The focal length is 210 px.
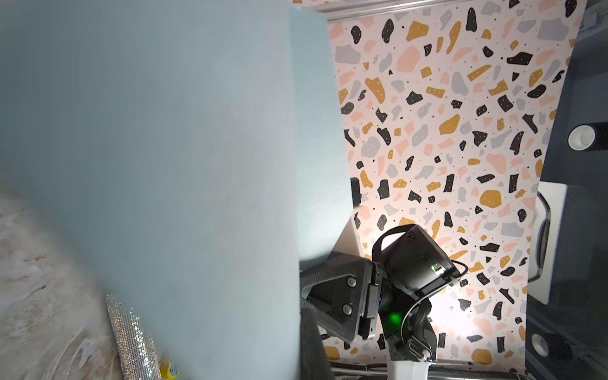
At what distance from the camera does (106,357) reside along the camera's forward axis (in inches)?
11.03

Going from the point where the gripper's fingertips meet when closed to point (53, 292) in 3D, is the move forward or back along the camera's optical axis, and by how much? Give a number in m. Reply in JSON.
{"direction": "forward", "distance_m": 0.132}

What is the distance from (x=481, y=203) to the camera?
2.102 feet

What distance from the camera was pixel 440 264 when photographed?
0.690 feet

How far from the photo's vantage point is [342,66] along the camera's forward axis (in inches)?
23.33

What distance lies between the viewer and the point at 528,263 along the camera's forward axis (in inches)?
26.02

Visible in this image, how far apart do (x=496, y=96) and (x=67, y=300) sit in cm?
94.0

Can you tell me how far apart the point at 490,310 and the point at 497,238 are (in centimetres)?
23.0

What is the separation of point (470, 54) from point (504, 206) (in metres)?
0.417

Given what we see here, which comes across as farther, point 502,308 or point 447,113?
point 502,308

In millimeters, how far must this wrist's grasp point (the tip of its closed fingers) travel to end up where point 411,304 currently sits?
189

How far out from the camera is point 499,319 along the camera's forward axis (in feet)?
2.286

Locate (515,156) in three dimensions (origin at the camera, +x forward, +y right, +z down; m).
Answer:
(0.605, 0.612, -0.111)

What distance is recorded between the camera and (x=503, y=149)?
0.605 m

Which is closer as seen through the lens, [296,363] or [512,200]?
[296,363]

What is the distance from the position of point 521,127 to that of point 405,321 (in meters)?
0.679

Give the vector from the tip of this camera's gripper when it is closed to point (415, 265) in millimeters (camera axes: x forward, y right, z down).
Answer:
(122, 118, 14)

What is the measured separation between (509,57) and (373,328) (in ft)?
2.475

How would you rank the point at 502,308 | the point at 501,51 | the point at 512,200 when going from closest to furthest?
the point at 501,51
the point at 512,200
the point at 502,308

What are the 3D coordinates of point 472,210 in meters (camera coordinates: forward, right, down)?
(0.646, 0.525, 0.035)

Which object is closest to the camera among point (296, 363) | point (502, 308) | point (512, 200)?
point (296, 363)

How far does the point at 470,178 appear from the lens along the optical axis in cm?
62.8

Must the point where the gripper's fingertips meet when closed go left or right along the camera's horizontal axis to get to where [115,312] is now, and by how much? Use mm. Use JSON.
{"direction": "left", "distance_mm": 241}

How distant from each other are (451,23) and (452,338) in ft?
2.920

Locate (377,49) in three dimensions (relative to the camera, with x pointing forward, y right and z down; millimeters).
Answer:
(576, 209, -377)

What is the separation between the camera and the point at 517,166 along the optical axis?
610mm
